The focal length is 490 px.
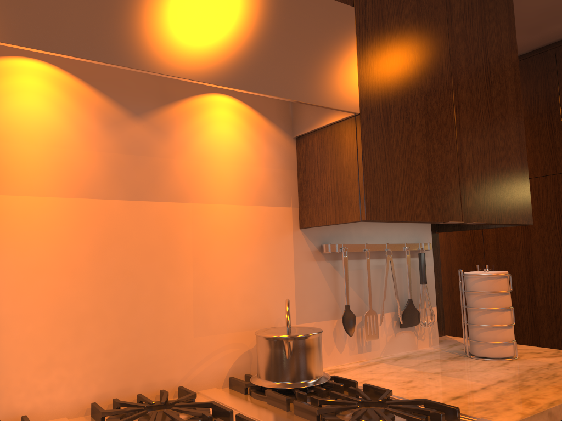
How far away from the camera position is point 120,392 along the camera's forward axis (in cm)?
122

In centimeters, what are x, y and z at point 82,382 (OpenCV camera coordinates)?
(-48, 42, 118)

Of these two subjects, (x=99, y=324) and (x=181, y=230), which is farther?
(x=181, y=230)

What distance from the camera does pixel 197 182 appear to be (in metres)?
1.41

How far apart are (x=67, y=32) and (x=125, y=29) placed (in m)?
0.12

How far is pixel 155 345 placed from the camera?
1.29 metres

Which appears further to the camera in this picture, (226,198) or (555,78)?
(555,78)

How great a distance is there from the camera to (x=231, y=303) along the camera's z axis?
143 centimetres

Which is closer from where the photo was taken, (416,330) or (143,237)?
(143,237)

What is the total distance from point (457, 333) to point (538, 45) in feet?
6.68

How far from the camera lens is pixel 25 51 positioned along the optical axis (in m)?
1.18

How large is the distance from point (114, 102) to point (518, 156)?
1456 mm

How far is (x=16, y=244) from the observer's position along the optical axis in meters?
1.13

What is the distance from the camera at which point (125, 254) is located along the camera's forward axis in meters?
1.27

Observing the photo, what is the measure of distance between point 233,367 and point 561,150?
2584 millimetres

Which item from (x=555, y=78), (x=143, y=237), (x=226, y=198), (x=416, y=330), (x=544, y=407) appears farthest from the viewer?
(x=555, y=78)

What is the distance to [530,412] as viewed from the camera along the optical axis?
1.08 meters

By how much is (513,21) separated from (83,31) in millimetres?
1682

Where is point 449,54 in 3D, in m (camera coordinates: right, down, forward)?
(0.57, -0.53, 1.66)

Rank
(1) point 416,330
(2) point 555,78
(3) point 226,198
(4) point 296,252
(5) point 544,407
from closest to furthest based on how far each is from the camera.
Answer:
1. (5) point 544,407
2. (3) point 226,198
3. (4) point 296,252
4. (1) point 416,330
5. (2) point 555,78

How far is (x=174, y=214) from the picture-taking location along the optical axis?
1.36m

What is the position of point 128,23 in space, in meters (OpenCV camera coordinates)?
(-0.32, -0.39, 1.01)

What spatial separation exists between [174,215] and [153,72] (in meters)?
0.45
